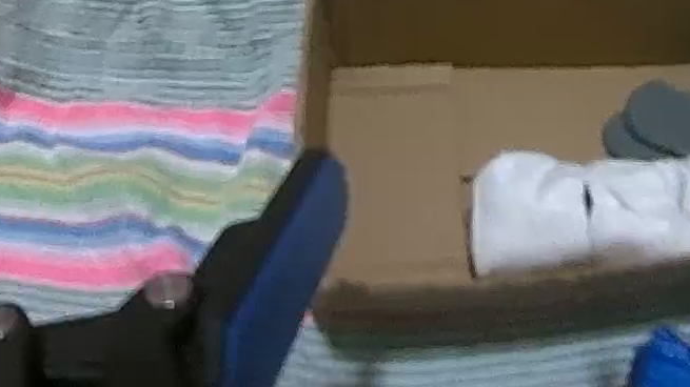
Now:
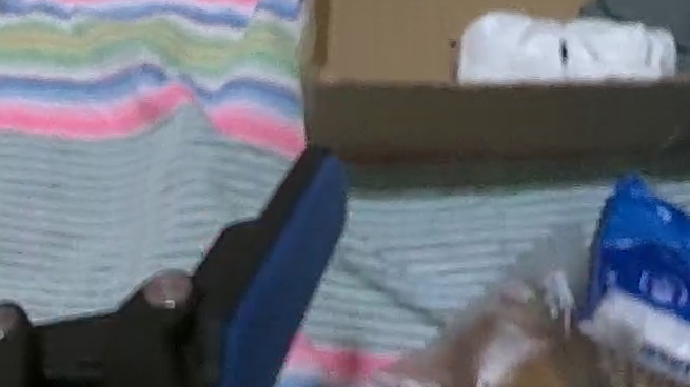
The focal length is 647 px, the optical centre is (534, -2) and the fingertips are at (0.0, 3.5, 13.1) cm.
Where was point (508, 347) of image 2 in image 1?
out of view
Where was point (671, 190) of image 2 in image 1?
out of view
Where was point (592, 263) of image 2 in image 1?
out of view
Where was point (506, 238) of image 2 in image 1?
out of view
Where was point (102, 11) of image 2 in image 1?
[87, 140]
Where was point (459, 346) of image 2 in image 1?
out of view
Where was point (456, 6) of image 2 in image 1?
[467, 134]
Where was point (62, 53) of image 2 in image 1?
[48, 190]
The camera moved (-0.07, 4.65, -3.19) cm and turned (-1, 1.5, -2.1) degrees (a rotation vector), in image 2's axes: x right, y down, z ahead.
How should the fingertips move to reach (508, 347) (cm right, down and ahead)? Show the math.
Match in image 1: out of view, so can't triangulate
Depth by eye: about 18.1 cm
Right of the camera: about -0.8 cm
Down from the camera: about 10.9 cm
From the fingertips = (right, down, depth) - fingertips = (-0.8, 10.9, 18.1) - (0.0, 3.5, 13.1) = (-0.8, 7.4, 5.0) cm
Between the fingers? no
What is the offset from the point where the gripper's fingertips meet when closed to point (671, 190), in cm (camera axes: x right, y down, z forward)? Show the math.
Match in image 1: out of view, so can't triangulate
Depth by eye: about 25.8 cm
Right of the camera: about 5.7 cm
Down from the camera: about 8.1 cm
From the fingertips = (right, down, depth) - fingertips = (5.7, 8.1, 25.8) - (0.0, 3.5, 13.1) = (5.7, 4.6, 12.7) cm
Between the fingers? no
